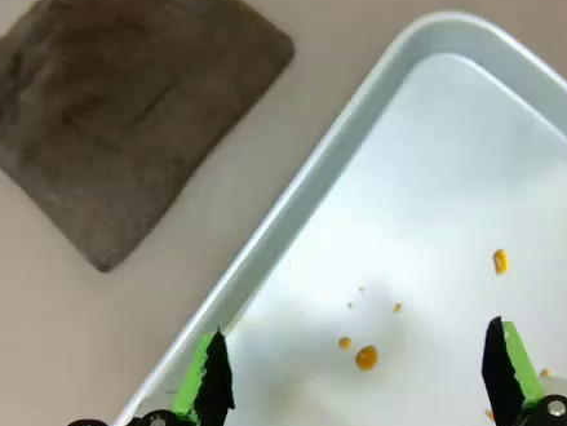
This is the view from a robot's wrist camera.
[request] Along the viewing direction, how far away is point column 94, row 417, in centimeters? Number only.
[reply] 23.1
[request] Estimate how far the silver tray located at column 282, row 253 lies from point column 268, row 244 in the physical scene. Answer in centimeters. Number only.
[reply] 1.7
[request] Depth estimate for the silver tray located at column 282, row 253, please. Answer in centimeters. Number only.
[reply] 24.5
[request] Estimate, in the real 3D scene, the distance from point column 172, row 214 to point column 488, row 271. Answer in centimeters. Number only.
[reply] 17.8
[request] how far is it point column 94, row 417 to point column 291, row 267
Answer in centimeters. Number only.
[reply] 13.8
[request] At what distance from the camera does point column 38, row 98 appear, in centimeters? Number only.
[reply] 24.4
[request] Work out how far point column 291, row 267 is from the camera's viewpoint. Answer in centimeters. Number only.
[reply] 24.5
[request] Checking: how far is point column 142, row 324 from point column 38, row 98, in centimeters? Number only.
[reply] 14.3
